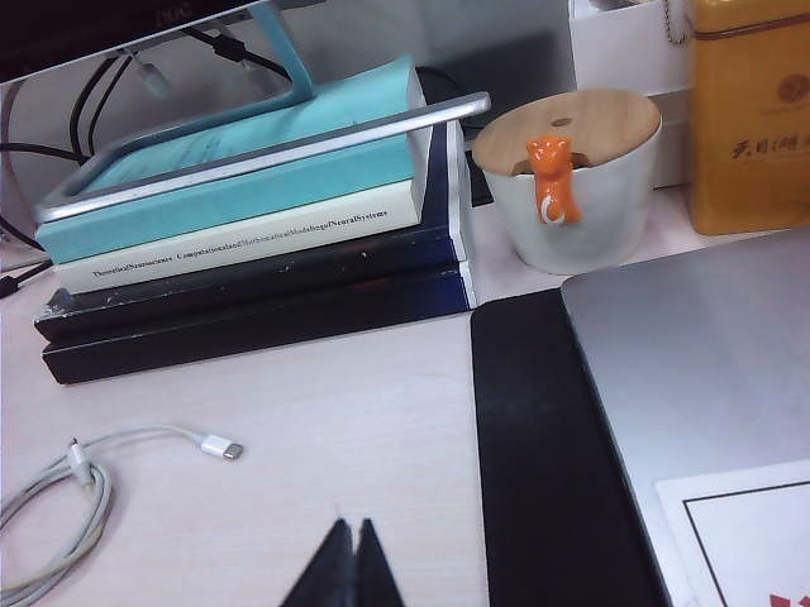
i need the depth for the monitor stand @ (x=287, y=53)
[a] 8 inches [b] 17 inches
Answer: b
The orange cat @ (x=565, y=175): how long?
[a] 3 inches [b] 1 inch [c] 2 inches
Answer: c
Quick one: depth of the black mat @ (x=544, y=467)?
[a] 9 inches [b] 24 inches [c] 15 inches [d] 6 inches
Answer: a
How far apart are the black mat @ (x=544, y=467) and the coil @ (x=57, y=506) in real space, point to point?
[a] 6 inches [b] 10 inches [c] 4 inches
Answer: b
Checking: how far is the laptop @ (x=708, y=368) from my camera right now?
[a] 9 inches [b] 3 inches [c] 5 inches [d] 2 inches
Answer: a
Please report the distance between the lens and the coil @ (x=57, y=506).
[a] 12 inches [b] 19 inches
Answer: a
